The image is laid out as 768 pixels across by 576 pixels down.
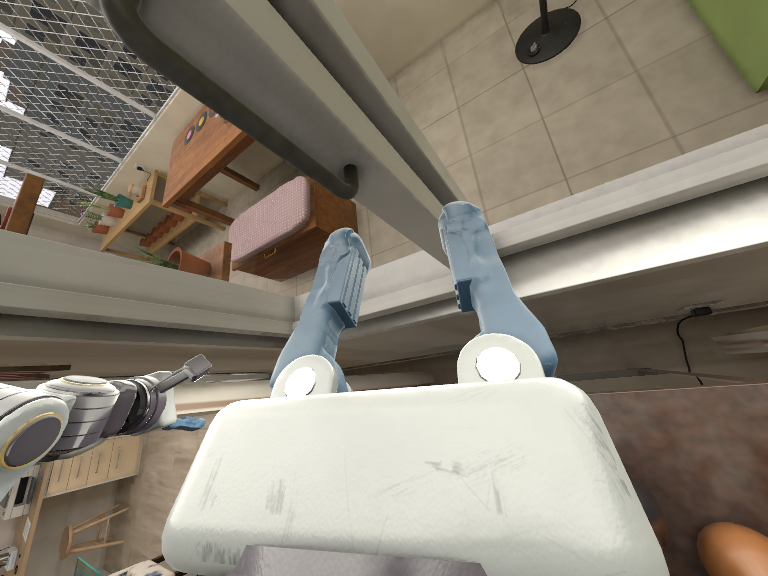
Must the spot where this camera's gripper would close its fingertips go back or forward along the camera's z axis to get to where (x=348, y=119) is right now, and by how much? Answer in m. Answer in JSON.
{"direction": "forward", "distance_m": 0.046}

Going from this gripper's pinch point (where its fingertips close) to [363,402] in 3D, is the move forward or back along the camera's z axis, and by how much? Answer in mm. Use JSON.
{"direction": "back", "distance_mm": 70}

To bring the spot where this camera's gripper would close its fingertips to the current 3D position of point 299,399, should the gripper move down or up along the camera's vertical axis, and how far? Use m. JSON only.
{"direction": "down", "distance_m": 0.043}

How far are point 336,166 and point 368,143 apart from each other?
0.026 metres

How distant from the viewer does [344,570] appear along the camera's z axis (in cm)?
3.2

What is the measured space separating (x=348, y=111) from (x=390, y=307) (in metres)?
0.425

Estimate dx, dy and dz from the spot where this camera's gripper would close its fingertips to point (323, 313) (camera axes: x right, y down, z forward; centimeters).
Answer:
(-2.8, 3.0, -2.7)

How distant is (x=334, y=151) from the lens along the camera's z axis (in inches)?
7.00

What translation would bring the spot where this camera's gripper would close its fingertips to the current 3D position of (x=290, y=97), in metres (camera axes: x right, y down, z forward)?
(-0.055, -0.076, 0.022)

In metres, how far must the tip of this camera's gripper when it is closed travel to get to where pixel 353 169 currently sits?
0.094

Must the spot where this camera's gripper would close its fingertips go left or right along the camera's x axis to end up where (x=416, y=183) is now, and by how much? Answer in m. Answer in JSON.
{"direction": "right", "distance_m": 0.020}

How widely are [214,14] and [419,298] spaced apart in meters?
0.464

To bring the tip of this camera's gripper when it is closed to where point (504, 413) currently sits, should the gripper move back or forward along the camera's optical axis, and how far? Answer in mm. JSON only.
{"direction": "back", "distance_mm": 79}

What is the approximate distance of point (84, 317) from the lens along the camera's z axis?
0.426 meters

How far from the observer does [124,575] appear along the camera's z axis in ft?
6.505

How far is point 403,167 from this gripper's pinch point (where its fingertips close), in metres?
0.130

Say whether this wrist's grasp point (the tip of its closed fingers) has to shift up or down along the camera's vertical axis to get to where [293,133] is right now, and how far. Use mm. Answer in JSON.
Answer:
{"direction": "up", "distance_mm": 69}

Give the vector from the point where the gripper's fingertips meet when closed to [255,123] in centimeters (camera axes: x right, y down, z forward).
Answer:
(-6.5, -5.2, 0.4)

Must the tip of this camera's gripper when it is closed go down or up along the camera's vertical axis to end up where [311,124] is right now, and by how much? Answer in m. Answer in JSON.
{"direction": "up", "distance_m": 0.071}

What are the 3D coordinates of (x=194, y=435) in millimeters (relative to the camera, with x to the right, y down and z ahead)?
(-1875, 1459, 2770)
